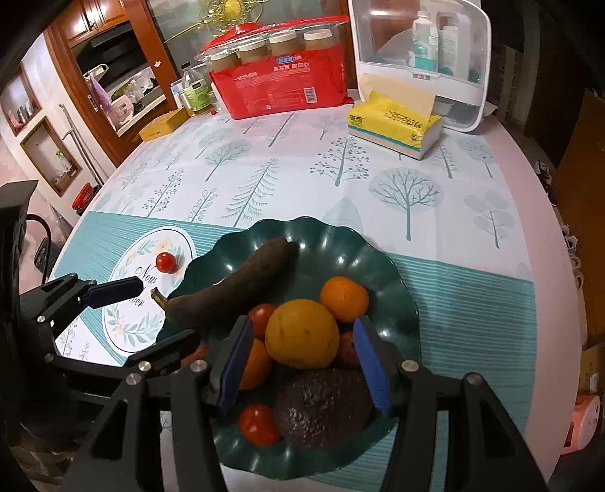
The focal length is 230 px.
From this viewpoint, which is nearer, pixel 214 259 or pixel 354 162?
pixel 214 259

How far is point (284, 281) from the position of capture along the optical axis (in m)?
0.223

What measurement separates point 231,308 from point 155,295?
0.285 feet

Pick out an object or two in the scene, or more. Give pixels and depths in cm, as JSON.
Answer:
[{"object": "dark green wavy plate", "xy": [393, 272], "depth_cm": 18.5}, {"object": "dark overripe banana", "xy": [234, 284], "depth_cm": 19.6}, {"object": "avocado", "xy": [324, 406], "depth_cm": 11.8}]

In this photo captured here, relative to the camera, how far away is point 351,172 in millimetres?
298

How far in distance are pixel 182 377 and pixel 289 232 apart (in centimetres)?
18.2

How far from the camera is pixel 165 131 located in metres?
0.567

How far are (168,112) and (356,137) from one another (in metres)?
1.752

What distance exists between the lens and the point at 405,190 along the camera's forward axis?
0.867ft

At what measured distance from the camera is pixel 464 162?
27.6cm

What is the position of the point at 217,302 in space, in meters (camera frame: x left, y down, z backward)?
(0.076, 0.037, -0.192)

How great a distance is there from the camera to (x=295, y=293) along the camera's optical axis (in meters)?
0.216

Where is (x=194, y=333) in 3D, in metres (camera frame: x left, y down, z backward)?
(0.069, 0.046, -0.130)

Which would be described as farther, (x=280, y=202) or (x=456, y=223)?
(x=280, y=202)

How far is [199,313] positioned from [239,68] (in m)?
0.471

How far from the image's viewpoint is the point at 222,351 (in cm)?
8.7

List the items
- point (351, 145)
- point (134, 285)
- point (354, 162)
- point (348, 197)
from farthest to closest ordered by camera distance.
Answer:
point (351, 145) > point (354, 162) > point (348, 197) > point (134, 285)

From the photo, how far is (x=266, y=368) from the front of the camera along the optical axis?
6.30 inches
